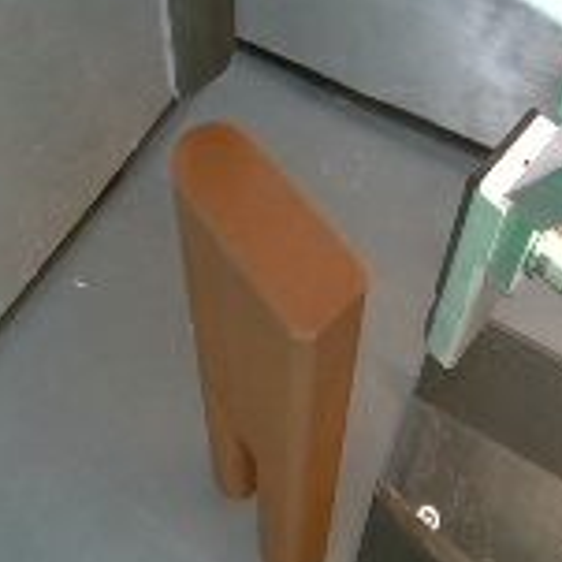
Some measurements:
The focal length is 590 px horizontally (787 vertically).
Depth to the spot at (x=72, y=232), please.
34.7 cm
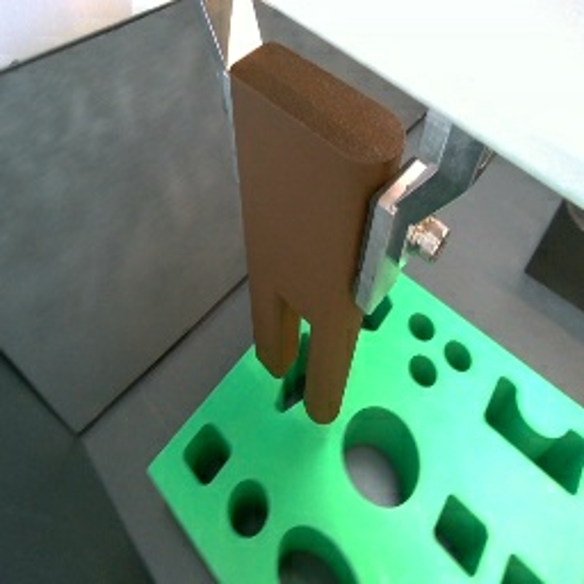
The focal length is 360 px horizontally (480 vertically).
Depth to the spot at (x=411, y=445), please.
24.9 cm
